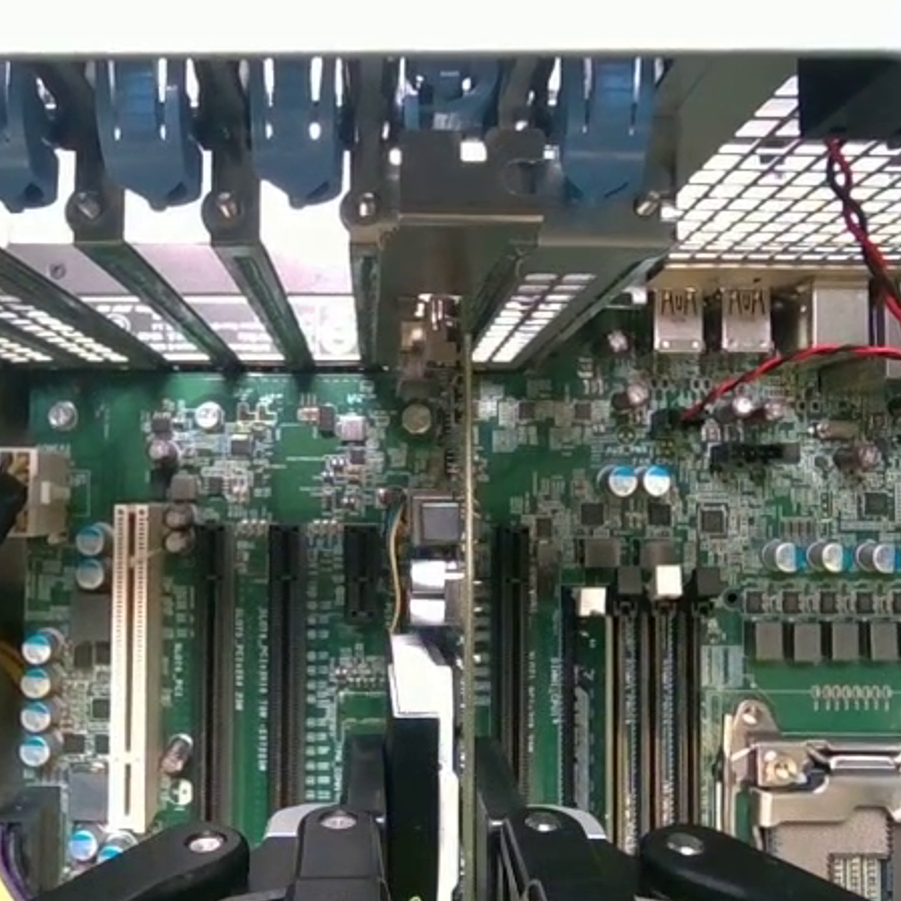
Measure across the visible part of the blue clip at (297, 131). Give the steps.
True span ≈ 1.2 cm
Opposite edges: (253, 134), (341, 130)
Span in the image = √((341 - 253)² + (134 - 130)²) = 88 px
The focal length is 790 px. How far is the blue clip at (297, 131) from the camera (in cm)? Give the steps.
Distance = focal length · true span / span in the image = 790 · 1.2 / 88 = 10.8 cm
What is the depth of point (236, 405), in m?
0.22
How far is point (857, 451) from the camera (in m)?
0.22
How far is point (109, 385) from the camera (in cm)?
22.5
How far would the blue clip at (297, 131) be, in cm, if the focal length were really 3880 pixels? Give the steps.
Distance = focal length · true span / span in the image = 3880 · 1.2 / 88 = 52.9 cm
